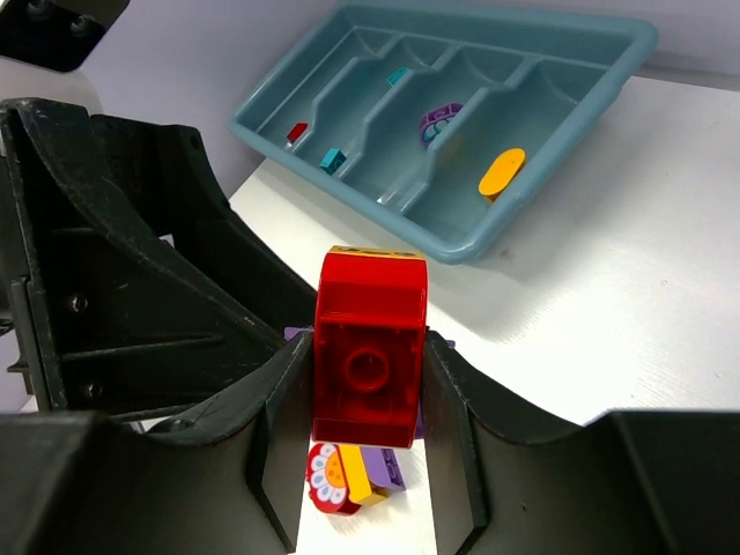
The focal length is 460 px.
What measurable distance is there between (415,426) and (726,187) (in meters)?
0.416

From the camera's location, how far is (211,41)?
67.4 centimetres

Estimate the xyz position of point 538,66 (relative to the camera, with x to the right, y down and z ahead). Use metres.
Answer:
(0.194, -0.236, 0.510)

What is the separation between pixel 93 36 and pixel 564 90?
1.602 ft

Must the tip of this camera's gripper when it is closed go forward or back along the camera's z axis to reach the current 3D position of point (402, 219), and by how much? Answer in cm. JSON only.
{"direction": "forward", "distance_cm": 28.4}

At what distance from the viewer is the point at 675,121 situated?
45.1 cm

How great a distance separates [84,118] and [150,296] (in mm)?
60

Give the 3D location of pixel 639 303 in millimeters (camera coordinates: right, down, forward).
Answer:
(233, 24, 384)

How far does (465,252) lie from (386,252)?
9.83 inches

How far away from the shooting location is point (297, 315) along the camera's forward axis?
0.664 feet

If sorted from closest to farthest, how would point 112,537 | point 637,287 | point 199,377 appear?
point 112,537, point 199,377, point 637,287

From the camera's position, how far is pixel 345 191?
492 mm

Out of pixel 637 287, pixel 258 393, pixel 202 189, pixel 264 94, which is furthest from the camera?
pixel 264 94

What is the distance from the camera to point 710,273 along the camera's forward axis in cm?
36.9

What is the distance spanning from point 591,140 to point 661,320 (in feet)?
0.714

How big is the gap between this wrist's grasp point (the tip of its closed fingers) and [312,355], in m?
0.026

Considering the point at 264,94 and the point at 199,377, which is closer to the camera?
the point at 199,377

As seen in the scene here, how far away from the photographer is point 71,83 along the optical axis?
176 mm

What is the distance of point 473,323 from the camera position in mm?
447

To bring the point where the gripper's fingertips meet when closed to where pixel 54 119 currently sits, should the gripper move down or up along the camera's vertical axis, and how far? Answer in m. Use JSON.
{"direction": "up", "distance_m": 0.066}

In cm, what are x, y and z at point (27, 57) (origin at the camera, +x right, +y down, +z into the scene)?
(-11.8, -7.6, 15.6)

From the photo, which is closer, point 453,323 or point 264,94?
point 453,323

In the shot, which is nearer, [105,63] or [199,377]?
[199,377]

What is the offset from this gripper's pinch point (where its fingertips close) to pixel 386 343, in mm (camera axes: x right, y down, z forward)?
(6, -1, -16)

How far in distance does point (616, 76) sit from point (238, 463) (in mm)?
460

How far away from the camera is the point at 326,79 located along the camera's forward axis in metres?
0.746

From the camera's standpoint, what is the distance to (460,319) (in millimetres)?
456
